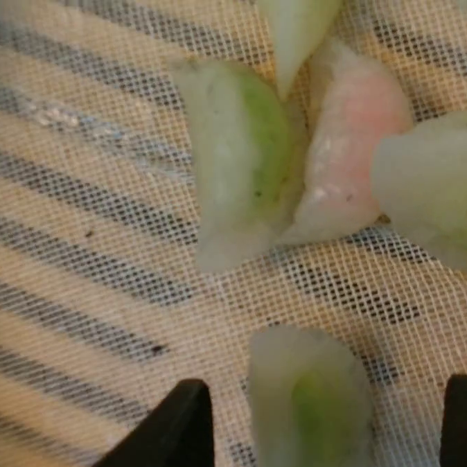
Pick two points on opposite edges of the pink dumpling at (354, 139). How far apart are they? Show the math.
Actual size ≈ 3.6 cm
Opposite edges: (339, 237), (368, 57)
Size in pixels = √((368 - 339)² + (237 - 57)²) = 182 px
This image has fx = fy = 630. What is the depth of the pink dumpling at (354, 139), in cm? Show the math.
Distance from the camera = focal length × actual size / size in pixels = 630 × 3.6 / 182 = 12.5 cm
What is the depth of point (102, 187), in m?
0.140
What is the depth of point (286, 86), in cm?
12.8
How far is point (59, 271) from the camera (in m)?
0.141
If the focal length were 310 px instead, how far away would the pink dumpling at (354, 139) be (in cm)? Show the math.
Distance from the camera = focal length × actual size / size in pixels = 310 × 3.6 / 182 = 6.1 cm
